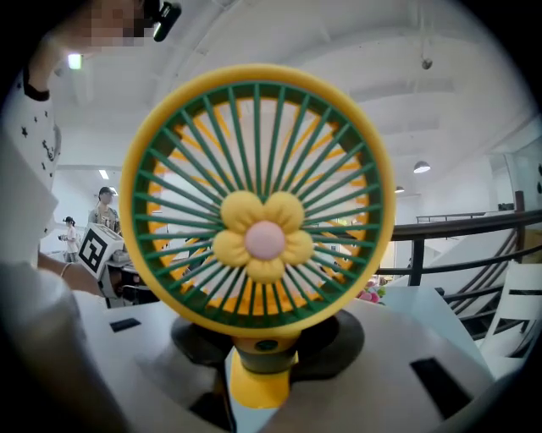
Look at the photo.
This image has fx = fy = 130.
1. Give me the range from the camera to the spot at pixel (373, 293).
23.5 centimetres
